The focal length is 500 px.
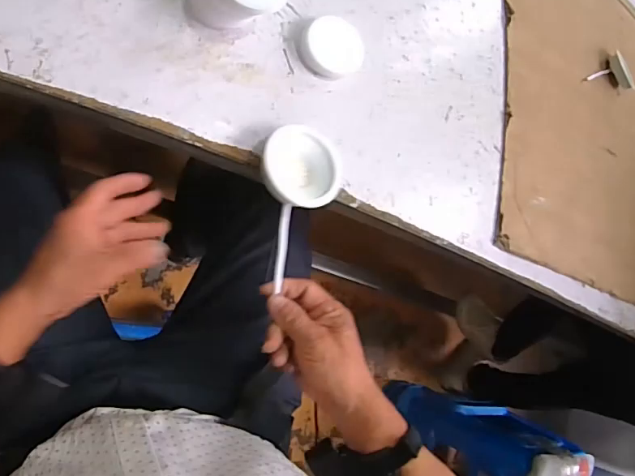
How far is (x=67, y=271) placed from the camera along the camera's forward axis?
31.9cm

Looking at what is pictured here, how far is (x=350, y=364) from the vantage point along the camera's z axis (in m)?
0.408

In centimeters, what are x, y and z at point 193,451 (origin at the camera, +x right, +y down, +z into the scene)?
(-8.3, 15.3, 32.4)

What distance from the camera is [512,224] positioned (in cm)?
57.3

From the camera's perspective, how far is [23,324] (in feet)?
1.013

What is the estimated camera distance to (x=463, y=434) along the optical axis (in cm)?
114.3

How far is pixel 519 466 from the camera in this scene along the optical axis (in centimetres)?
94.6

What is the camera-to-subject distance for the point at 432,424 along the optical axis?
1166 mm

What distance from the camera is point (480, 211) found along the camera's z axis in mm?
551

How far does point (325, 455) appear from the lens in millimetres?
446
